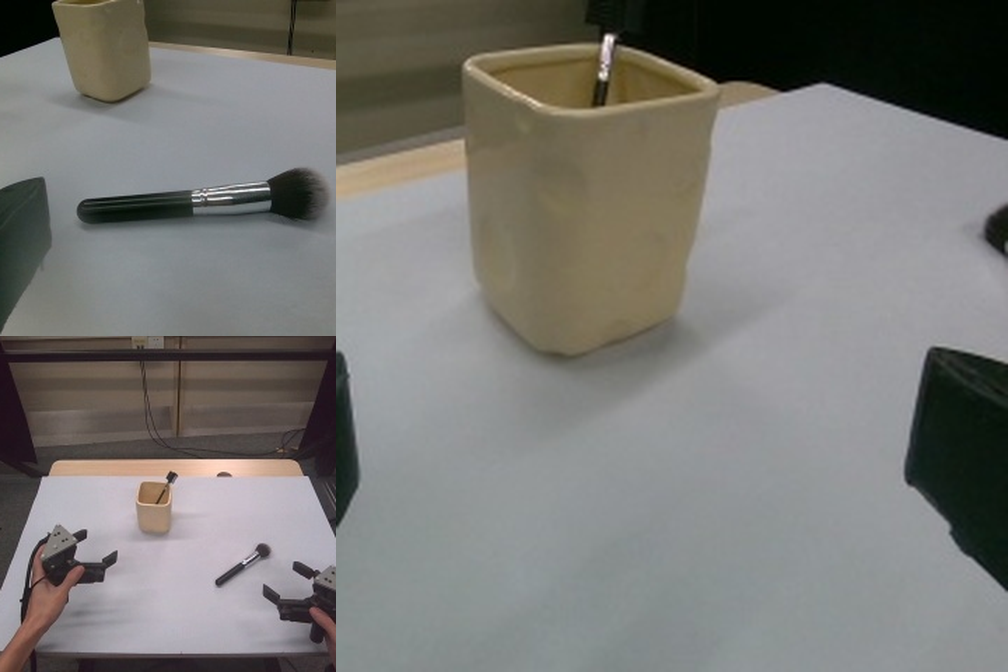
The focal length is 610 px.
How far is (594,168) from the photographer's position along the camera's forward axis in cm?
20.5

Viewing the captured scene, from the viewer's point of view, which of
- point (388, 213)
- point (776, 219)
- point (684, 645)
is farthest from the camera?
point (776, 219)

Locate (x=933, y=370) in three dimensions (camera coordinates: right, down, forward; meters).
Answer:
(0.037, 0.005, 0.095)

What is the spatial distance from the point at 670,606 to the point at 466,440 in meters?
0.09

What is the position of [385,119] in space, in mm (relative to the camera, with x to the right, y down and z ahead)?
(-703, -536, 1399)

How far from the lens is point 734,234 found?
1.232ft

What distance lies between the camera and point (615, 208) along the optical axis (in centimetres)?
22.0

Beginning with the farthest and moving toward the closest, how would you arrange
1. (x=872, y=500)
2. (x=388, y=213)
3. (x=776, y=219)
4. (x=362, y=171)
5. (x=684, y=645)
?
(x=362, y=171) → (x=776, y=219) → (x=388, y=213) → (x=872, y=500) → (x=684, y=645)

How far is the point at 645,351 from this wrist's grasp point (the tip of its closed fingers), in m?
0.16

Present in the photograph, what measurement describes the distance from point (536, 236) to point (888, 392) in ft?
0.54

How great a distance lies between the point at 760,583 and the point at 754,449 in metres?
0.06

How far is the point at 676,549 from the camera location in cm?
19.8

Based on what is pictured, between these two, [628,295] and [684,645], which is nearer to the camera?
[684,645]

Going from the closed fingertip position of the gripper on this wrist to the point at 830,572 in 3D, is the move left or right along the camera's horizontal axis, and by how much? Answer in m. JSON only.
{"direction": "right", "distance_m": 0.058}

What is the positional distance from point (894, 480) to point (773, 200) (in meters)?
0.23

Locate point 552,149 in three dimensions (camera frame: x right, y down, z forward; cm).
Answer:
(-4.0, -6.2, 19.8)

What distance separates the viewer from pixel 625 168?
21.3cm

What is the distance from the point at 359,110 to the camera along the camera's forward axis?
1.34 meters

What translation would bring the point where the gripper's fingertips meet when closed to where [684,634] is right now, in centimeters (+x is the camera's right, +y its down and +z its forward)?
(1.2, 7.8, 6.3)

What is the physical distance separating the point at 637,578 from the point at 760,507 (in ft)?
0.17

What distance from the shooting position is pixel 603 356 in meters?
0.27

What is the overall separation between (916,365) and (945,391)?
21.6 cm

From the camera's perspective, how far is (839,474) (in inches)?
9.27

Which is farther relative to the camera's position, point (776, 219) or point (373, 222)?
point (776, 219)

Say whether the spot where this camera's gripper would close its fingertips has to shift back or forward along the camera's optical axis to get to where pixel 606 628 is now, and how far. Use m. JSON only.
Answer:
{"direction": "forward", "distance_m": 0.060}

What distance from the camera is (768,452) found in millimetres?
239

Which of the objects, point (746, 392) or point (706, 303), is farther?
point (706, 303)
